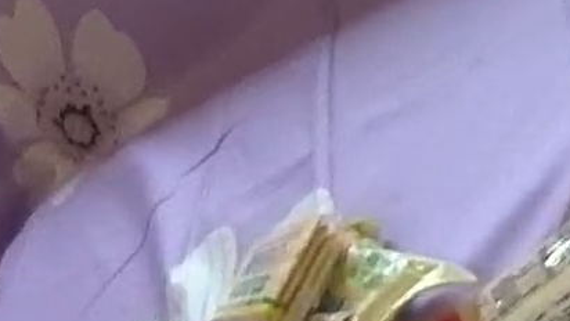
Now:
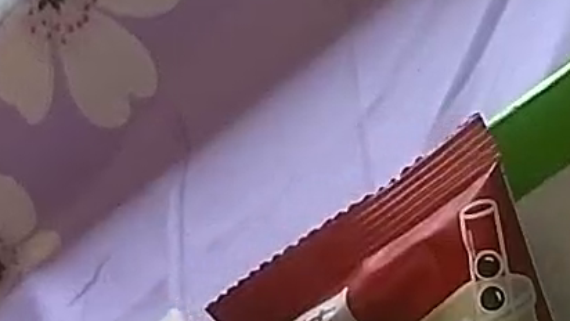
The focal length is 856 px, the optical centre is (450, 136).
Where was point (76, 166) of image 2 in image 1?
[201, 30]
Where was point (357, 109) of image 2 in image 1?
out of view
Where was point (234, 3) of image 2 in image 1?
out of view
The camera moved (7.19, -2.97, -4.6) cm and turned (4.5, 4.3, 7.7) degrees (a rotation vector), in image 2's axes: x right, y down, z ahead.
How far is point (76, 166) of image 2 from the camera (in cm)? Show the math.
Match in image 1: (201, 30)
Lens distortion: too large to triangulate
Depth ≈ 70.4 cm
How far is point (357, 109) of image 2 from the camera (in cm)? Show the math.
Match in image 1: out of view, so can't triangulate
Depth ≈ 49.6 cm
